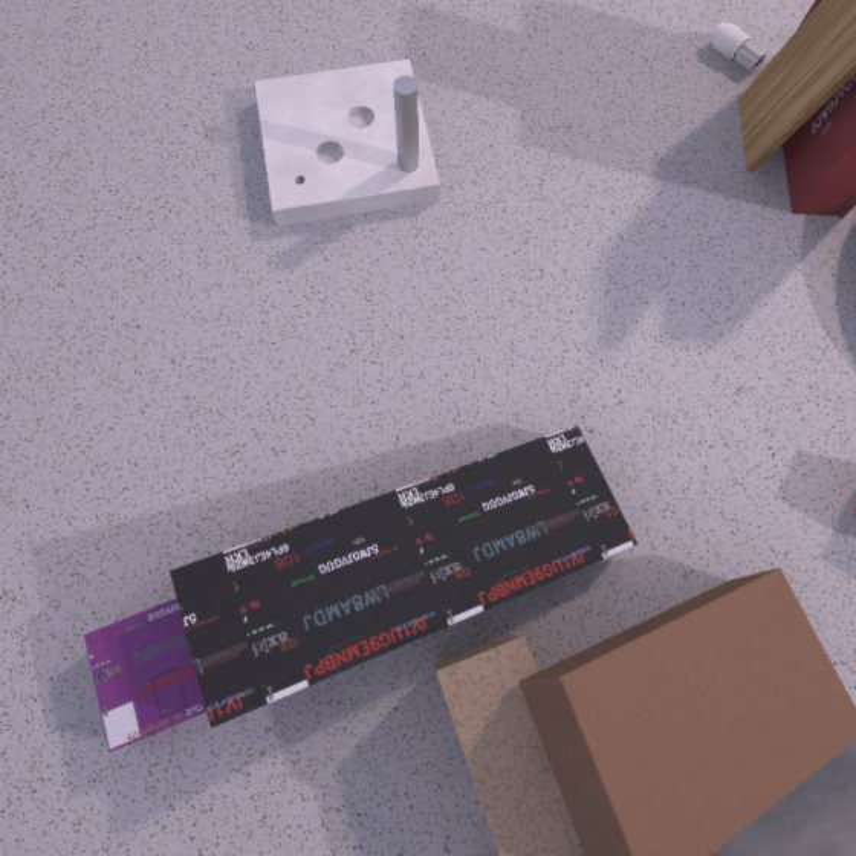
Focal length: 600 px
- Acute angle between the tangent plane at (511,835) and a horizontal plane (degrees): 0
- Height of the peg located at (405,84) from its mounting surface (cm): 5.6
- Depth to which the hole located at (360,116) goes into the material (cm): 0.5
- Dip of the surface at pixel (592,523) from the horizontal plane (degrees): 8
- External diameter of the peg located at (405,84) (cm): 1.3
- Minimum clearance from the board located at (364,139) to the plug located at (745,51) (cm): 20.6
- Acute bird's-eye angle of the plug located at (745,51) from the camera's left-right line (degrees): 49
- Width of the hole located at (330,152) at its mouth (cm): 1.8
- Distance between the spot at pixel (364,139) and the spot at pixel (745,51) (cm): 26.2
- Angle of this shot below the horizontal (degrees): 72
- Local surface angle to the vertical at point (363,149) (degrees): 90
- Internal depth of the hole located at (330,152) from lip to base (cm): 0.6
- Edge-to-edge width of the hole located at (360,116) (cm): 1.8
